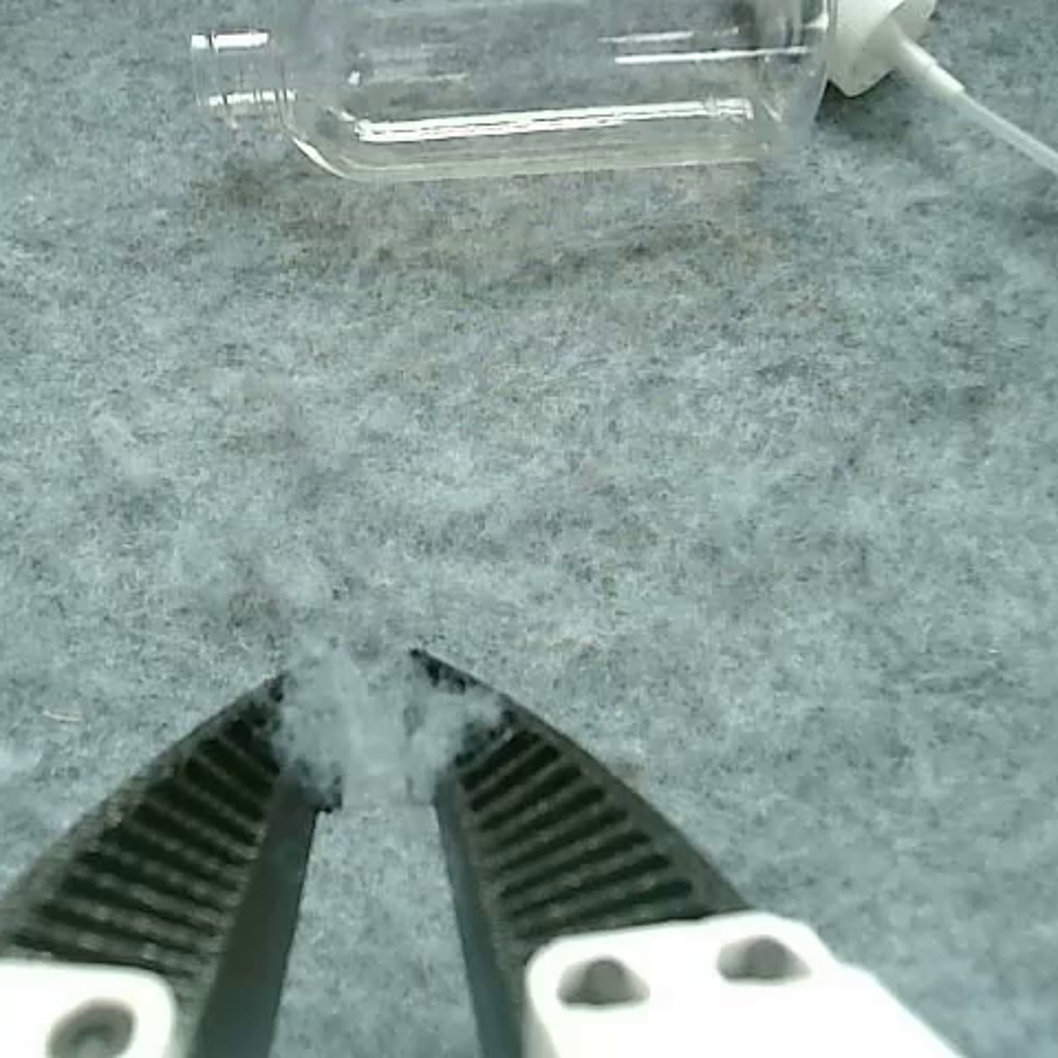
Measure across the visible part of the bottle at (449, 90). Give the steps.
Physical size: about 12.9 cm
Edges: (197, 90), (821, 90)
Apparent size = 821 - 197 = 624 px
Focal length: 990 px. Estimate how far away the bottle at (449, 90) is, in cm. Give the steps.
Distance from the camera = focal length * physical size / apparent size = 990 * 12.9 / 624 = 20.5 cm
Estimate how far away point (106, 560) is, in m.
0.17
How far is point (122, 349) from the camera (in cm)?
19.0
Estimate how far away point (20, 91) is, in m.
0.21
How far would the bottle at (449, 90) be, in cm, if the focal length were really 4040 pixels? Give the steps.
Distance from the camera = focal length * physical size / apparent size = 4040 * 12.9 / 624 = 83.5 cm
